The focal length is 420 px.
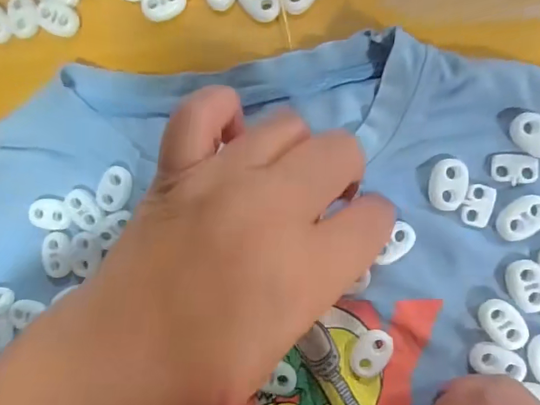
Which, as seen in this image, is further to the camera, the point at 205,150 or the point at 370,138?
the point at 370,138

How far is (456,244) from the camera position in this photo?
0.625 ft

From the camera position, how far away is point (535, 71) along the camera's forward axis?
0.598ft

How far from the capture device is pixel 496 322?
0.186 m

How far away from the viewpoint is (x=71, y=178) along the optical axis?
8.09 inches

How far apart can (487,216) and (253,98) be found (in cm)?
11.5

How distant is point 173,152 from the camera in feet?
0.453

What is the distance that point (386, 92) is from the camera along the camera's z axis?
7.54 inches

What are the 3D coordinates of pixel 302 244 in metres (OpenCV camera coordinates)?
(0.010, 0.013, 0.129)

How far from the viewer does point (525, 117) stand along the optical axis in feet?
0.616

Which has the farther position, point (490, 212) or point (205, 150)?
point (490, 212)

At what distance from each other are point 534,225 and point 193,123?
14.9 cm

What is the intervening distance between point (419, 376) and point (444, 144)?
104 millimetres

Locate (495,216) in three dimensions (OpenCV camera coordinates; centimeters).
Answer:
(9.7, 0.6, 19.0)

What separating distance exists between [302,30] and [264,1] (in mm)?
22

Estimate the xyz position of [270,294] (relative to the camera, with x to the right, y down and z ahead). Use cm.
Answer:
(0.0, 2.6, 11.8)

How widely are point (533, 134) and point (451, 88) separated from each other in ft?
0.130

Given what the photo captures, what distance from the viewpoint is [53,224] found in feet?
0.659

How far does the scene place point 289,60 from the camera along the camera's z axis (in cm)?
19.7

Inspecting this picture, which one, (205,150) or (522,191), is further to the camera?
(522,191)

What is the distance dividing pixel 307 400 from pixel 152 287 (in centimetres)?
11.2
